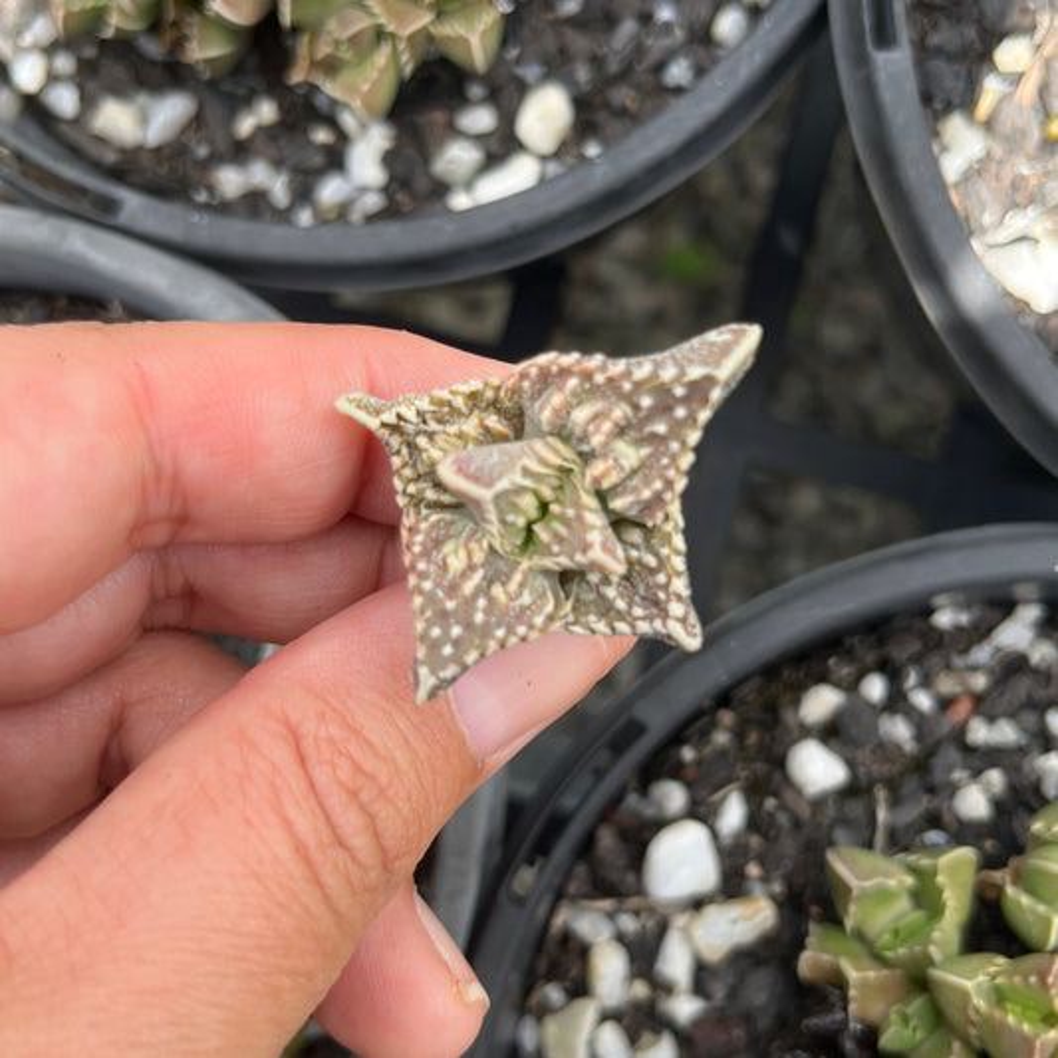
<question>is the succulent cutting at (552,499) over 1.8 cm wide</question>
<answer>yes</answer>
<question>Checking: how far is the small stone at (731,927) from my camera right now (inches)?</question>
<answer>7.9 in</answer>
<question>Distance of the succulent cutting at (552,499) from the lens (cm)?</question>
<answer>14.7 cm</answer>
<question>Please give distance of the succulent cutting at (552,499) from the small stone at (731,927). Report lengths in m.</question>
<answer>0.076 m</answer>
